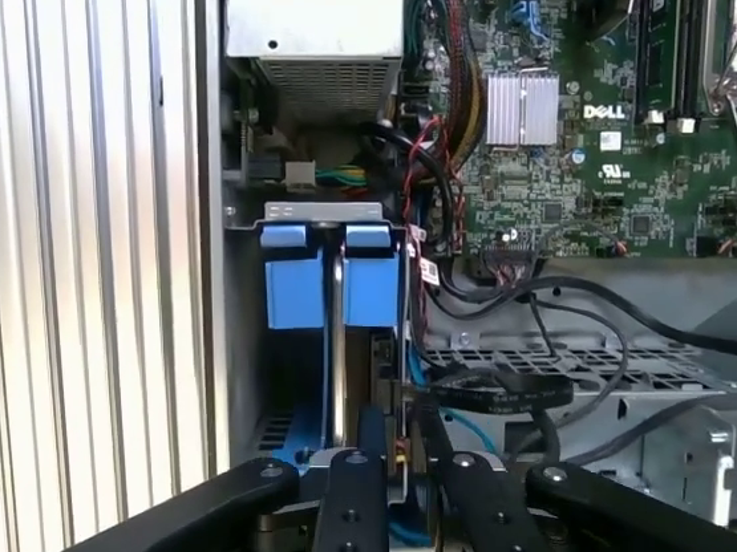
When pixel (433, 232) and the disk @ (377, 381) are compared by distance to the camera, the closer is the disk @ (377, 381).
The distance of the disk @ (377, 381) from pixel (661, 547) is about 13.9 centimeters.
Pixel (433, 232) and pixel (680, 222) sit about 17.3 centimeters from each other.
